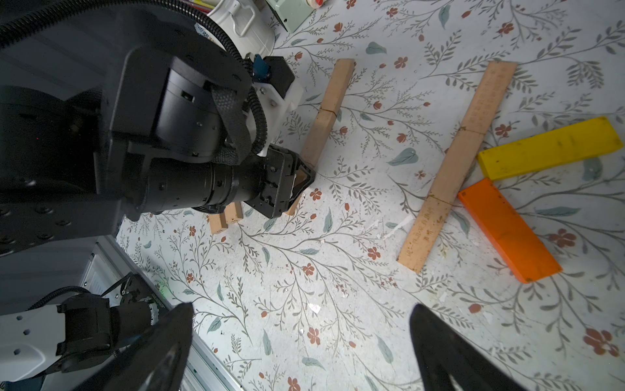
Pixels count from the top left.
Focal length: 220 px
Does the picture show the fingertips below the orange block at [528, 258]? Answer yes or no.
Yes.
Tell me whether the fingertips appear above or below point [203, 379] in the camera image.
The fingertips appear above point [203, 379] in the camera image.
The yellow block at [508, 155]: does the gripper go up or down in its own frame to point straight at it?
You'd move up.
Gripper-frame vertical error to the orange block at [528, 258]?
It's 4.6 centimeters down.
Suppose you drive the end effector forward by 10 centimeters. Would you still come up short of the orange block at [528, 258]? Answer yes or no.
No
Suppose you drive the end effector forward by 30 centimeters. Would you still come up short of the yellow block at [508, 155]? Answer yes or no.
No
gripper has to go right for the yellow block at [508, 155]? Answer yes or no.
Yes
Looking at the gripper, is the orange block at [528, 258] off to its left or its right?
I'm going with right.
